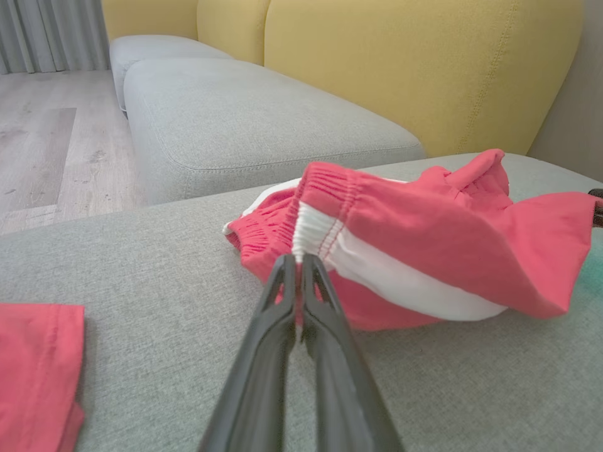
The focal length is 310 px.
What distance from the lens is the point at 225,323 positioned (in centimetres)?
17.4

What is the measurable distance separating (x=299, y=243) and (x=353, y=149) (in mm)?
521

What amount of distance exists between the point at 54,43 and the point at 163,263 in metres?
3.48

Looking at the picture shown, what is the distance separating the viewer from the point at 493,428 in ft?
0.46

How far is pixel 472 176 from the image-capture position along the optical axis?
0.29 m

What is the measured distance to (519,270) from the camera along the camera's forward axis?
0.436ft

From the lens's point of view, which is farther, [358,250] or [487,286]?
[487,286]

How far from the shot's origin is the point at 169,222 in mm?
268

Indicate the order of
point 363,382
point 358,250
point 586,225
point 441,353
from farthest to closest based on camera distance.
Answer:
point 586,225 → point 441,353 → point 358,250 → point 363,382

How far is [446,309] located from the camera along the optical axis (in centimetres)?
13.4

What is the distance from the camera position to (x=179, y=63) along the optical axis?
42.17 inches

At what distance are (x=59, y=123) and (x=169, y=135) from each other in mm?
1431

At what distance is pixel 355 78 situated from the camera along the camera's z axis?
3.010 ft

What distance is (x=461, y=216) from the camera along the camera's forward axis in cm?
11.0

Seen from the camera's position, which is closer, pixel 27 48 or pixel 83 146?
pixel 83 146

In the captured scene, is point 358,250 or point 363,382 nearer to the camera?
point 363,382

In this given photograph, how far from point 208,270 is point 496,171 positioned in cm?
29.3

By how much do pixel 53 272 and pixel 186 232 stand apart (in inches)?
3.71

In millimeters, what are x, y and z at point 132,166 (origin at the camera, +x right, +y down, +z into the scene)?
(-649, -229, 1177)

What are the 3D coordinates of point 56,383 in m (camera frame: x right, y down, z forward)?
(-0.105, 0.067, 0.123)

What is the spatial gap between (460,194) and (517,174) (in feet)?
0.84

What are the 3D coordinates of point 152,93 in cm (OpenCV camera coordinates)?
(-37.3, -33.3, 77.4)

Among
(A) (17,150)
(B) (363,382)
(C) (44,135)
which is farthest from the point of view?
(C) (44,135)
